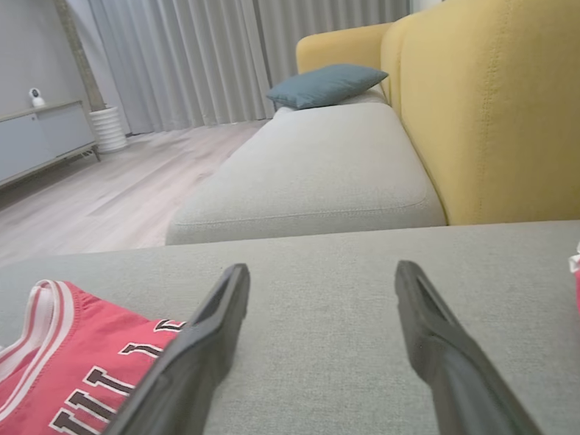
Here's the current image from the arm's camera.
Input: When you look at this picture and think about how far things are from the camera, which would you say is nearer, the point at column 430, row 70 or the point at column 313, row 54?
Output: The point at column 430, row 70 is closer to the camera.
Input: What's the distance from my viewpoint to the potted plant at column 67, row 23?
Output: Around 315.2 cm.
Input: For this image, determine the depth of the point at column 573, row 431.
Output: Around 19.6 cm.
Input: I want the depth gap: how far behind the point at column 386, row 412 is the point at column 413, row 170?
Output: Approximately 53.8 cm.
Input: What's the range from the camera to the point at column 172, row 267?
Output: Its depth is about 48.2 cm.
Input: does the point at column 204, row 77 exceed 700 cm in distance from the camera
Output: Nope
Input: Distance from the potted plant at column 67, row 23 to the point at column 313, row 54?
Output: approx 206.9 cm
